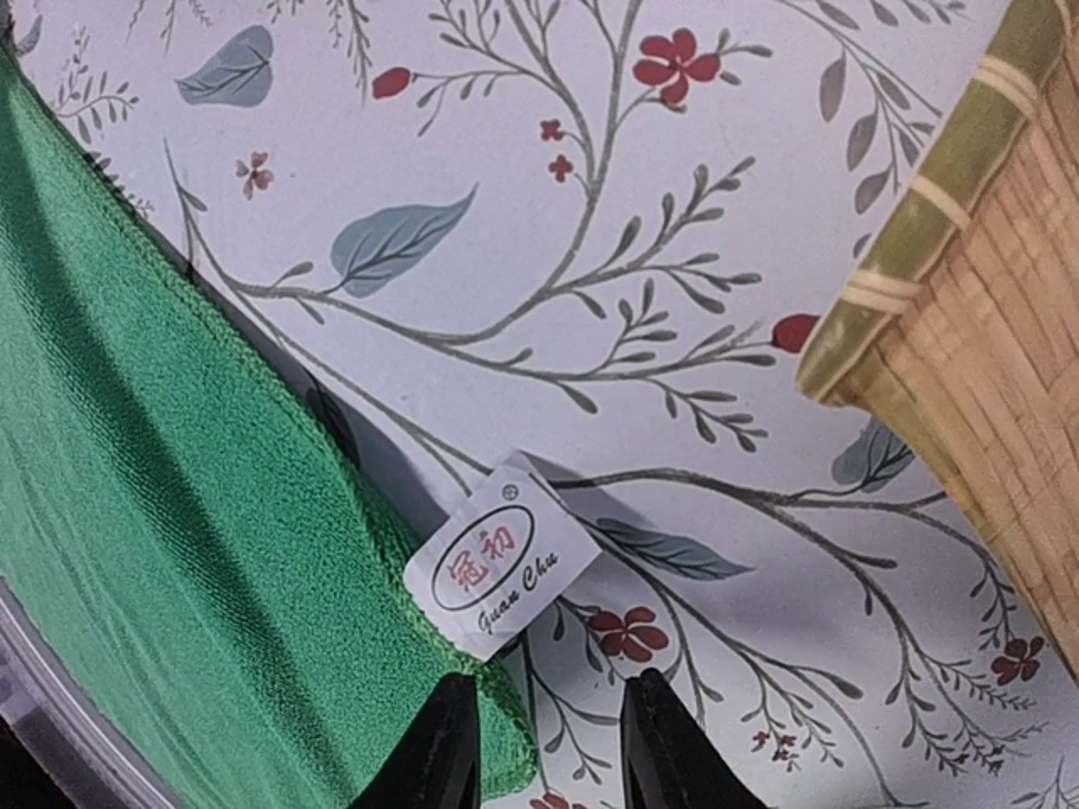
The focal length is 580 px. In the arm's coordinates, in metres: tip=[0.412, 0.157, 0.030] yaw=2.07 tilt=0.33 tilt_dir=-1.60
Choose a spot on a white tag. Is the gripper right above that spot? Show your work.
White tag: at (511, 548)
Where the gripper would land: (578, 623)
Gap right in the image ≈ -0.010 m
Gap up in the image ≈ 0.023 m
Image right, in the arm's axes = (cos(yaw), sin(yaw)) = (cos(2.07), sin(2.07)) = (-0.479, 0.878)
Image up, in the arm's axes = (-sin(yaw), cos(yaw)) = (-0.878, -0.479)
Move = gap right * image right + gap up * image up = -0.010 * (-0.479, 0.878) + 0.023 * (-0.878, -0.479) = (-0.015, -0.020) m
Target = tip + move = (0.412, 0.157) + (-0.015, -0.020) = (0.397, 0.137) m
Length of the move = sqrt((-0.015)^2 + (-0.020)^2) = 0.025 m
Lined up (within 0.02 m)? 0.025 >= 0.02, so no
